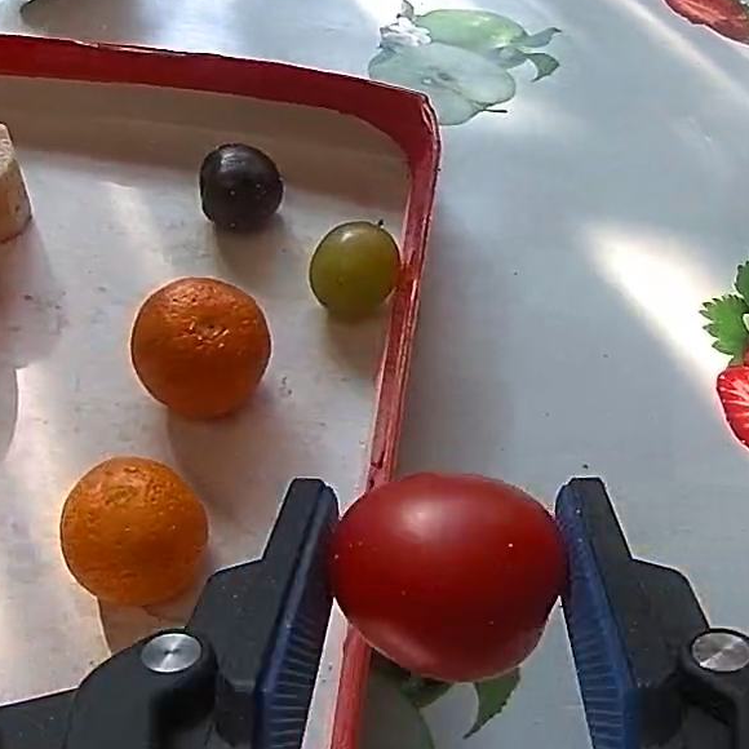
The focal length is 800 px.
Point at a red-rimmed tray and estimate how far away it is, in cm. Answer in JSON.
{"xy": [56, 402], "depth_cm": 20.3}
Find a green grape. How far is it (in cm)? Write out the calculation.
Position in the image: (357, 261)
Edges: (320, 302), (389, 233)
Span in the image = √((389 − 320)² + (302 − 233)²) = 98 px
Actual span ≈ 2.8 cm
Depth = focal length × actual span / span in the image = 800 × 2.8 / 98 = 22.9 cm
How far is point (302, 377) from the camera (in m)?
0.222
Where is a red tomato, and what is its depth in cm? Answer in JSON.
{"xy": [451, 570], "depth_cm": 10.4}
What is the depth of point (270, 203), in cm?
24.7
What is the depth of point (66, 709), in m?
0.071
